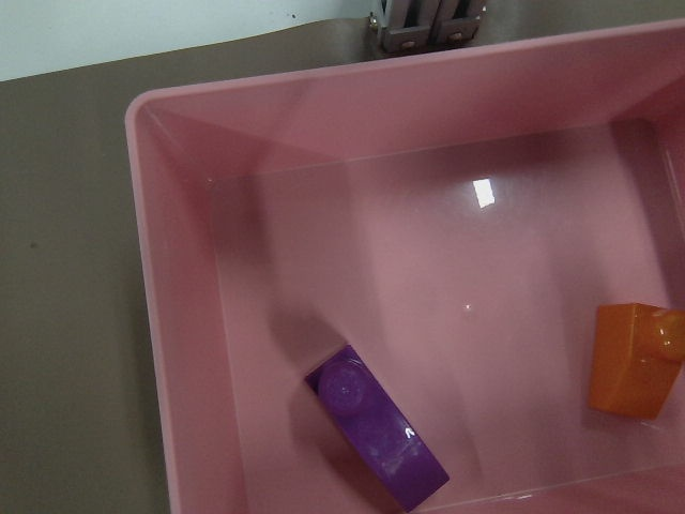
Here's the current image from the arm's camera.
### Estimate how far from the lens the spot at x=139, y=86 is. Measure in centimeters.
~33.6 cm

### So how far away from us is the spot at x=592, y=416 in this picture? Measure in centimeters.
~30.5 cm

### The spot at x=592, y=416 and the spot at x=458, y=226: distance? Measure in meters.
~0.142 m

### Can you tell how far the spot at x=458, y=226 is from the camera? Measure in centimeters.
~32.2 cm

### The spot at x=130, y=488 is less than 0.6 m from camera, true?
yes

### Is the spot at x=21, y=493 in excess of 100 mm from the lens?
yes

